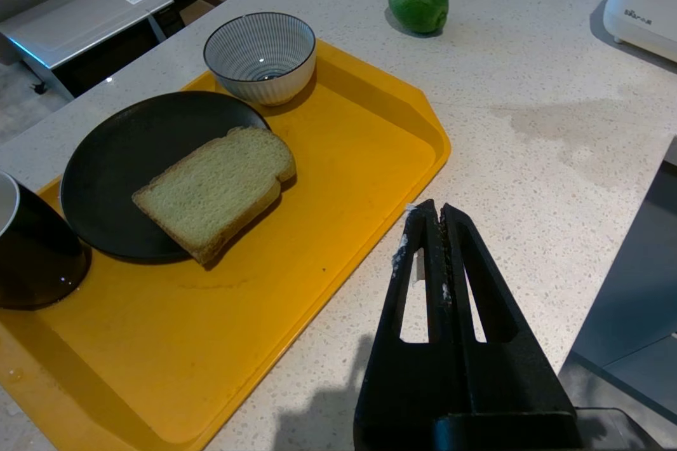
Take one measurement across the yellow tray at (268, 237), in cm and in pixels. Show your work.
Actual size ≈ 42.1 cm
Edges: (39, 427), (429, 105)
Size in the image = sqrt((429 - 39)^2 + (427 - 105)^2) = 506 px
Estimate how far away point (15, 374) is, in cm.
30.3
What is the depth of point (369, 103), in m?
0.471
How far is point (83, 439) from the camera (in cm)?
28.0
